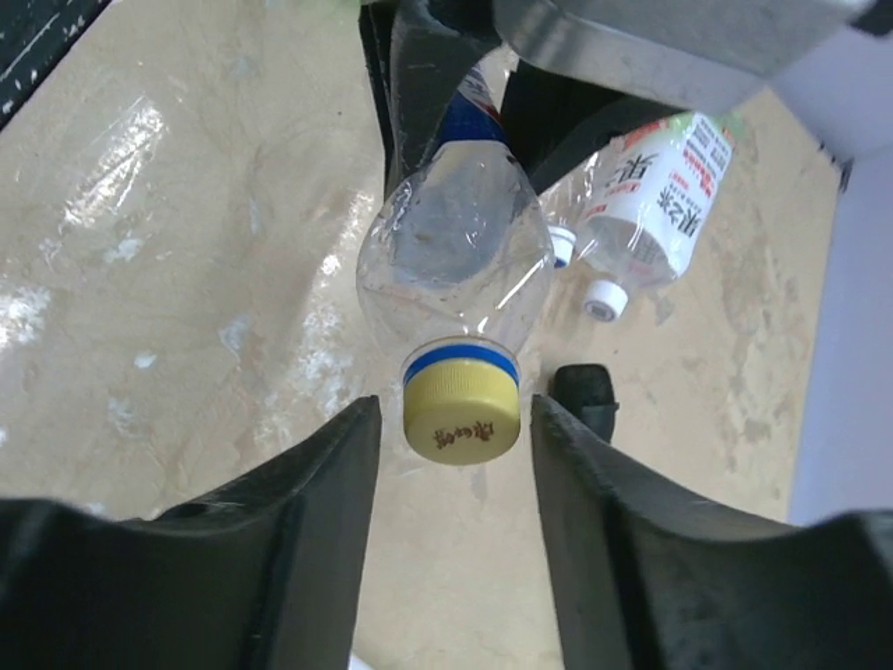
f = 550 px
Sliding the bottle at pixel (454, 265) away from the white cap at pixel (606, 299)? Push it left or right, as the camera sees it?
Left.
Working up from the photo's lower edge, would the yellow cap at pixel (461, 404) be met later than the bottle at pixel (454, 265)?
No.
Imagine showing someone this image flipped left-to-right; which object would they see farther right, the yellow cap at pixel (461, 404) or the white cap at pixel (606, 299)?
The yellow cap.
